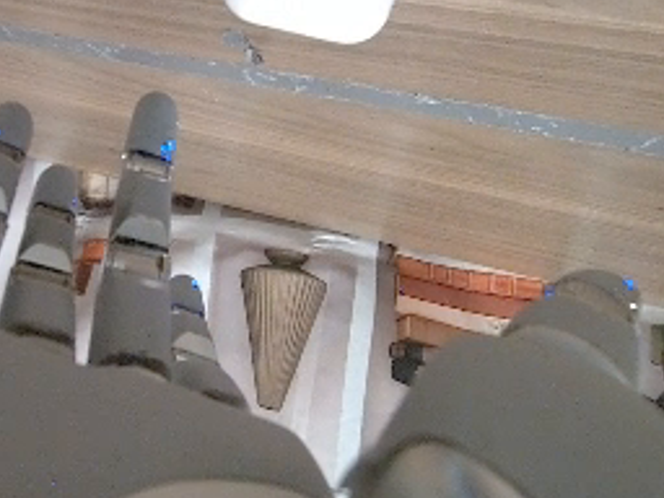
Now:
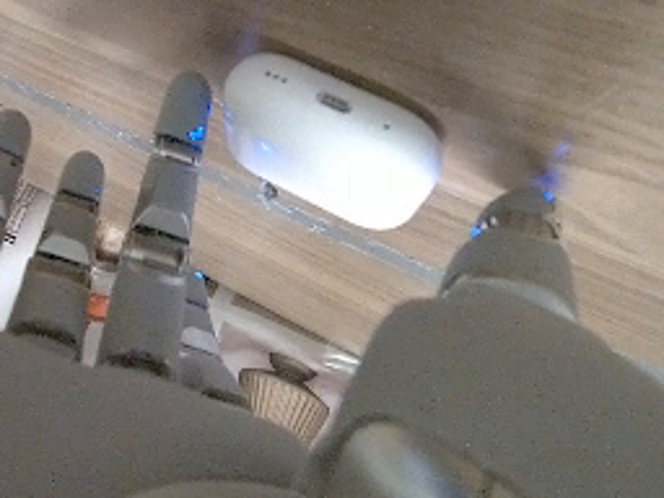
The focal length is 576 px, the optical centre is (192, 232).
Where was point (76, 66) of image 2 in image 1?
out of view
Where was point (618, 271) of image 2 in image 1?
[547, 31]
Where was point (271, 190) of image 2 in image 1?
[255, 57]
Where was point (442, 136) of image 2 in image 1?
out of view
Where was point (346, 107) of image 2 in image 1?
out of view
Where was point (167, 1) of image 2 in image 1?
out of view
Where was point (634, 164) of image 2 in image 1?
out of view
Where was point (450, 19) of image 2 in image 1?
out of view
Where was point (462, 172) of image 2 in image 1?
out of view
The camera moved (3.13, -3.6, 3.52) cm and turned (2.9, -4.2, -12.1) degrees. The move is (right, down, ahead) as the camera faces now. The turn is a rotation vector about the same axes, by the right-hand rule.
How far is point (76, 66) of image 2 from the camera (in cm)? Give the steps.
Same point in image 1: out of view, so can't triangulate
Estimated depth ≈ 23.8 cm
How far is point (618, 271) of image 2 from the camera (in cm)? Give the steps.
Same point in image 1: (547, 31)
Lens distortion: small, but non-square pixels can throw off triangulation
Estimated depth ≈ 16.0 cm
